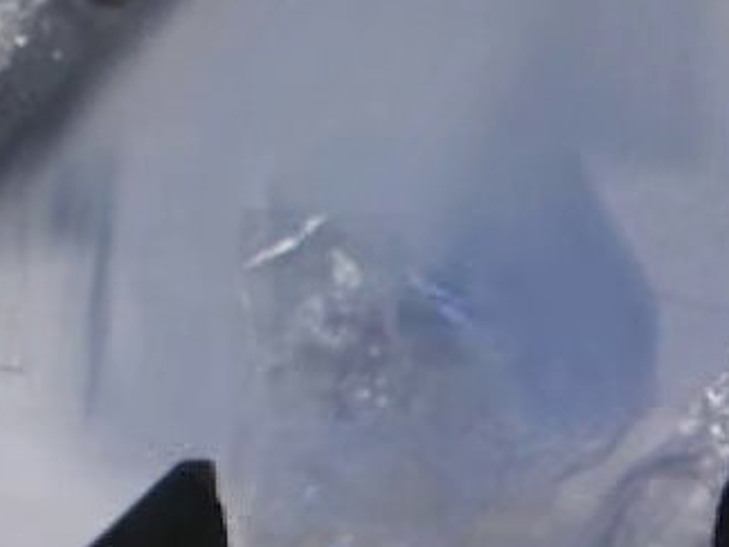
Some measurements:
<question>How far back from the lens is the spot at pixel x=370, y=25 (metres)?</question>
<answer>About 0.123 metres.</answer>
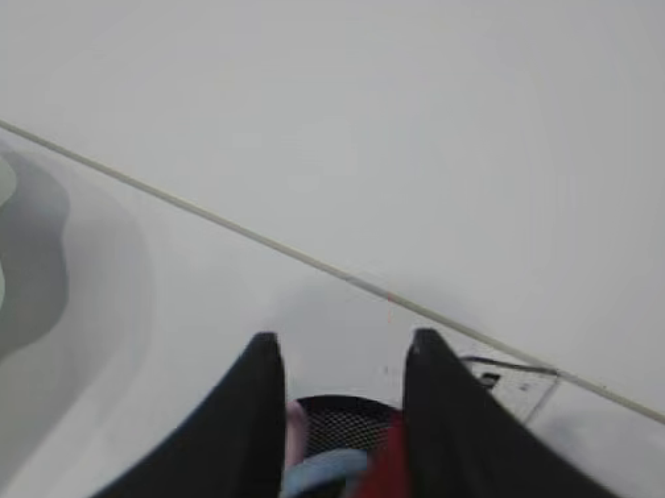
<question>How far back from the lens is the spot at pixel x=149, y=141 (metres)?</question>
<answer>About 0.390 metres.</answer>
